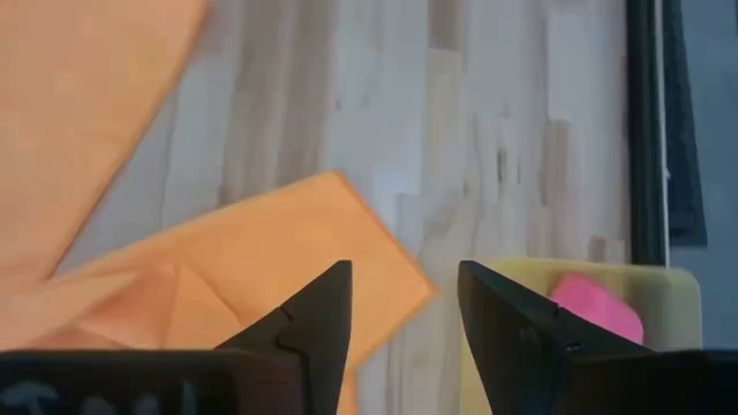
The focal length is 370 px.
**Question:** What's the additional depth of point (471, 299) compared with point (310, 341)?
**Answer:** 0.032 meters

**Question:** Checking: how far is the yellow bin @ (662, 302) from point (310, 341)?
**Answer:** 0.388 meters

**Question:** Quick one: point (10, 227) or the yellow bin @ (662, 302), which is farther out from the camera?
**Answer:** the yellow bin @ (662, 302)

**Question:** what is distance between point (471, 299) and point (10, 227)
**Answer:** 0.353 meters

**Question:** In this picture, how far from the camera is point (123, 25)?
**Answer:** 0.313 meters

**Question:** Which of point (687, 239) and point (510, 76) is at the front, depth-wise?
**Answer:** point (510, 76)

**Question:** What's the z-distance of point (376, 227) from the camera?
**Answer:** 0.331 meters

